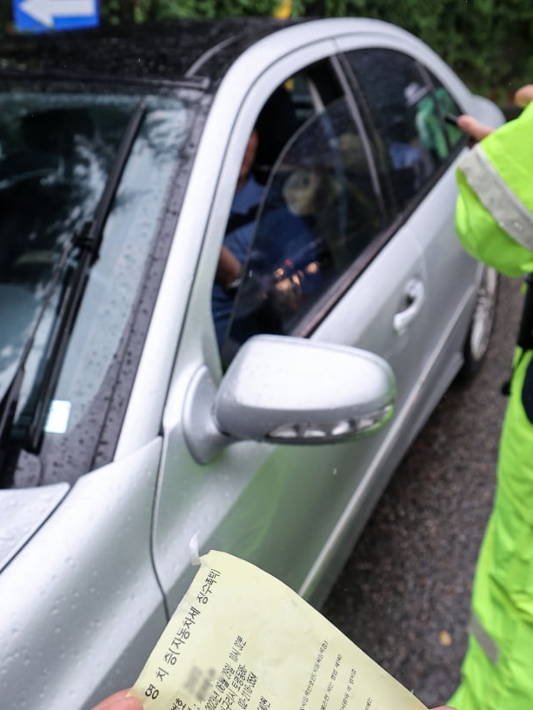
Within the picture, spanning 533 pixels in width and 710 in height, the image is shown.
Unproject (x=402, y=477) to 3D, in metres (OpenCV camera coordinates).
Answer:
(0.52, 0.46, 2.91)

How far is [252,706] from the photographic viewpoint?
0.66m

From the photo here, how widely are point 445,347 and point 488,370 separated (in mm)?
1219

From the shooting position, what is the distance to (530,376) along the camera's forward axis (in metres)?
1.60

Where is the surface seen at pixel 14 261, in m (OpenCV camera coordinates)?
(-0.50, -0.19, 1.49)

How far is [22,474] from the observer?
45.4 inches

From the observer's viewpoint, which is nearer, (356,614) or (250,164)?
(250,164)

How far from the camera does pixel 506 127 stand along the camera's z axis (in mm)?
1281

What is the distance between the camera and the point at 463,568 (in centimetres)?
252

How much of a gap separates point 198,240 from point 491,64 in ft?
32.9

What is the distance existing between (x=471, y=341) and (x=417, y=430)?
0.90 meters

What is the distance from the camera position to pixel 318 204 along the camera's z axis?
196cm

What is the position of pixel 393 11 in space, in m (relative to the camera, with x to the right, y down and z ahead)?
(1.52, -4.10, 8.80)

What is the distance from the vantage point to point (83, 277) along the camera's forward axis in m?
1.36

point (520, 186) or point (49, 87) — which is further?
point (49, 87)

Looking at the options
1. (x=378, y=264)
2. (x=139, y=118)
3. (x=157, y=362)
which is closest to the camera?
(x=157, y=362)

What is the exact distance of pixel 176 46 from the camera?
6.23 ft

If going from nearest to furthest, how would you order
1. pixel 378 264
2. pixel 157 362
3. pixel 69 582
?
pixel 69 582 < pixel 157 362 < pixel 378 264

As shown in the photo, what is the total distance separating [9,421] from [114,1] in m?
5.70

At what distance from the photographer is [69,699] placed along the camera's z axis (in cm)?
103

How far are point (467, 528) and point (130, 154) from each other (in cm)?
183

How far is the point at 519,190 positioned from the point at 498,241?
0.39ft

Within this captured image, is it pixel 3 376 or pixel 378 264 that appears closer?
pixel 3 376
